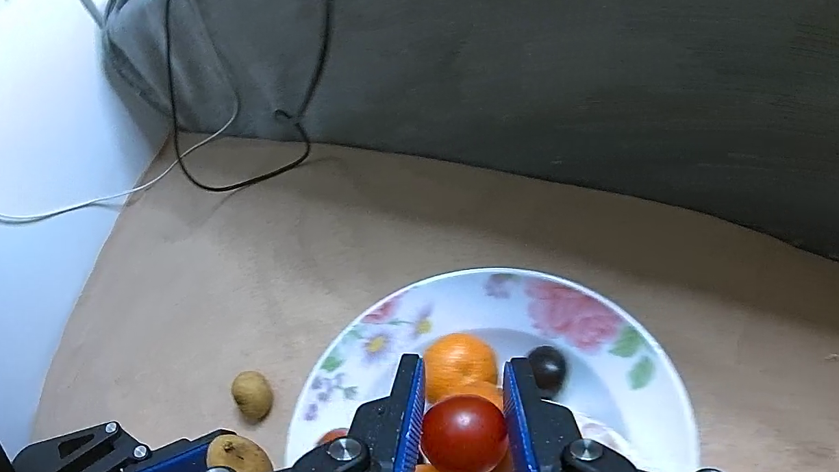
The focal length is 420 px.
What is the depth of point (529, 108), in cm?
20.3
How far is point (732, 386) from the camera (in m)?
0.159
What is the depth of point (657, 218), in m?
0.214
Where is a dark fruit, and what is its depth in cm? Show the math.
Location: (550, 365)
Edge pixels: (542, 345), (558, 394)
Apparent size = sqrt((558 - 542)^2 + (394 - 345)^2) = 52 px
Physical size ≈ 2.2 cm
Distance = focal length * physical size / apparent size = 420 * 2.2 / 52 = 17.8 cm
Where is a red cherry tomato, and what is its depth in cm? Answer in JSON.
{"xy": [464, 436], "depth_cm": 10.3}
